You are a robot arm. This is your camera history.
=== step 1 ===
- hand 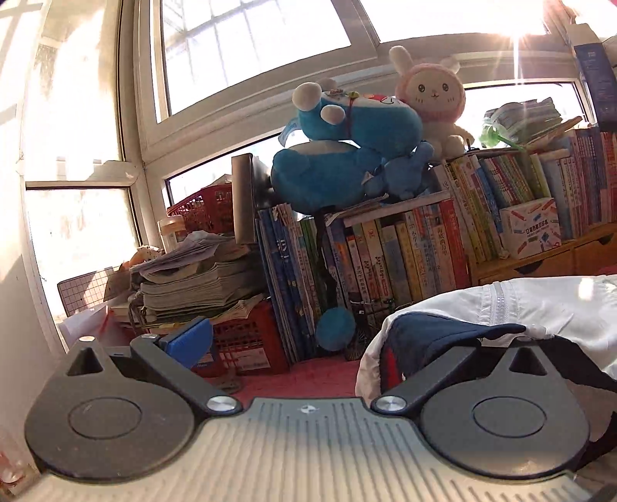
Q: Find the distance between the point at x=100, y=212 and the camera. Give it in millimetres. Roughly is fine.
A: 605 mm
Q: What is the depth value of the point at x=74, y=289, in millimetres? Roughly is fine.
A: 466 mm
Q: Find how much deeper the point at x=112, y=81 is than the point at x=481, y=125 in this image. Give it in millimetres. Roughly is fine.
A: 125 mm
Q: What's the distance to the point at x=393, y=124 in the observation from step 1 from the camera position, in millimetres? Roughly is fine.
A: 458 mm
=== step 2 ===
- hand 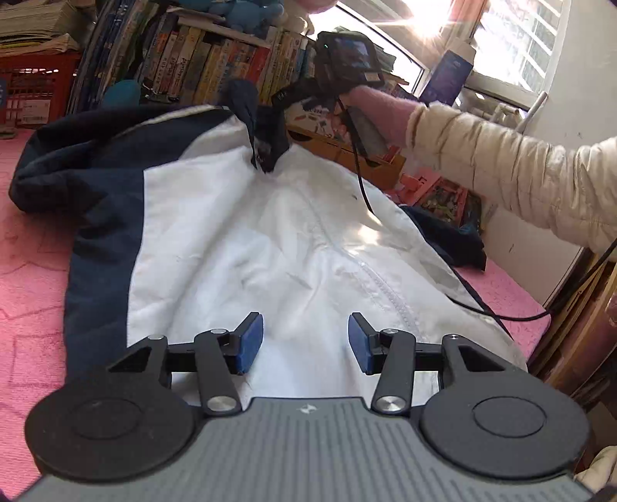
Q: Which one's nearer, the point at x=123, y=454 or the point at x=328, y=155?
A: the point at x=123, y=454
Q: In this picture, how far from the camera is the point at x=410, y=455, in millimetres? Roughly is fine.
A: 43 mm
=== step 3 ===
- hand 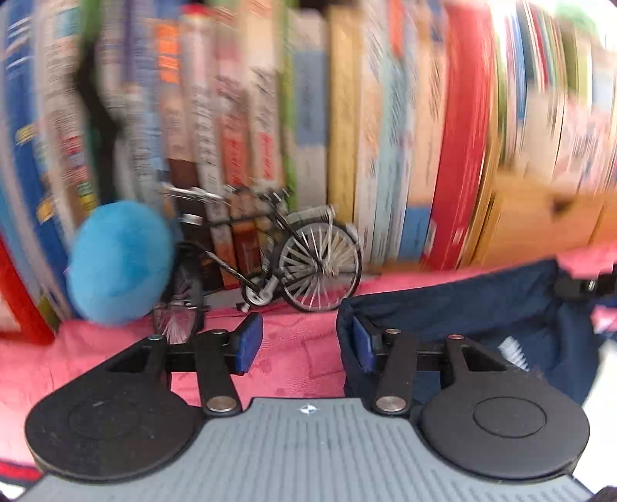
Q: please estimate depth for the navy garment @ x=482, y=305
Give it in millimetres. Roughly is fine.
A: 167 mm
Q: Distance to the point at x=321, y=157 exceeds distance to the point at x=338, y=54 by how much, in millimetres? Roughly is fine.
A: 42 mm
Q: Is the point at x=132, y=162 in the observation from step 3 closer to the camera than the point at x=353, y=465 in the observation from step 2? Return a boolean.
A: false
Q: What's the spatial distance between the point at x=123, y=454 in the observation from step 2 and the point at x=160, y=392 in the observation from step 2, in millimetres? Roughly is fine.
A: 22 mm
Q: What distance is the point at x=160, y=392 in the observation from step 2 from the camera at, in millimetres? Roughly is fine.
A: 58 mm
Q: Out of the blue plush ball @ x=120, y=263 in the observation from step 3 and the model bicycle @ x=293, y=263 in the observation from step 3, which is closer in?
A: the blue plush ball
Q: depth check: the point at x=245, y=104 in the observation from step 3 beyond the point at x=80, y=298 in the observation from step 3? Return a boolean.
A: true
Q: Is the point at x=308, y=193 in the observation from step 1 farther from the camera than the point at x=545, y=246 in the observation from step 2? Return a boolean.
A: false
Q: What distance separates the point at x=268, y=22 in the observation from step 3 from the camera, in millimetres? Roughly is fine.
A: 141 mm
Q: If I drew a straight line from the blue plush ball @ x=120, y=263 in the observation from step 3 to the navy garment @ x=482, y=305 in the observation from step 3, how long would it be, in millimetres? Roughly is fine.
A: 225 mm
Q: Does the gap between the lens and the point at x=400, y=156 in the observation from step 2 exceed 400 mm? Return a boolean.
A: true
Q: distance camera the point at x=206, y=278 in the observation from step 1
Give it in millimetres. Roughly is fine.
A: 451 mm
